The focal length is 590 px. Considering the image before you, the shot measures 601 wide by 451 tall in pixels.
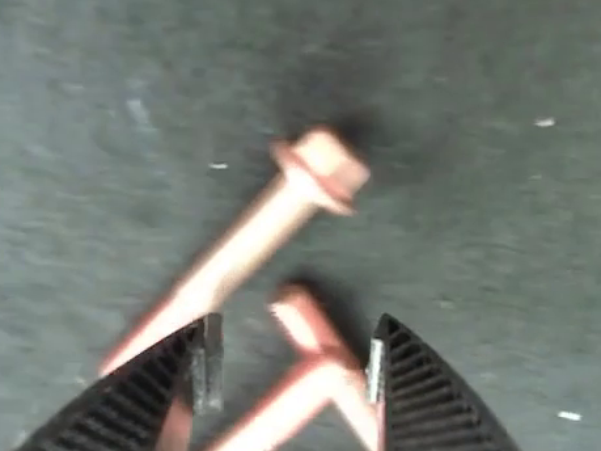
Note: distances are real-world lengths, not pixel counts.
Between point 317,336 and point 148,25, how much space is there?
94 millimetres

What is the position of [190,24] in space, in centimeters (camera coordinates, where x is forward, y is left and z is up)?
(14.2, 2.7, 4.8)

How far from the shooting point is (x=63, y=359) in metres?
0.180

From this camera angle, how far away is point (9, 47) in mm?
140

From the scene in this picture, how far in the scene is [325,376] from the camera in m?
0.170

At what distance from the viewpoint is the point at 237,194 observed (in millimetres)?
162

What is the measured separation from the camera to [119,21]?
14.0cm

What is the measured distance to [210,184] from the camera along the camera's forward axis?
6.33 inches

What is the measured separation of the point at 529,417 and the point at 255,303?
101 millimetres

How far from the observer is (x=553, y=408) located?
0.662 ft

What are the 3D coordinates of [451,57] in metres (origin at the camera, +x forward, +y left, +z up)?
(0.150, -0.037, 0.042)

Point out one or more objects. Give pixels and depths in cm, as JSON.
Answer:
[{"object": "copper bolt", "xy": [252, 431], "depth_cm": 17.9}]

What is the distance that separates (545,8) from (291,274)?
93 mm

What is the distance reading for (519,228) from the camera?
0.565 ft

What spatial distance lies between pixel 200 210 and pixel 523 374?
0.377 ft
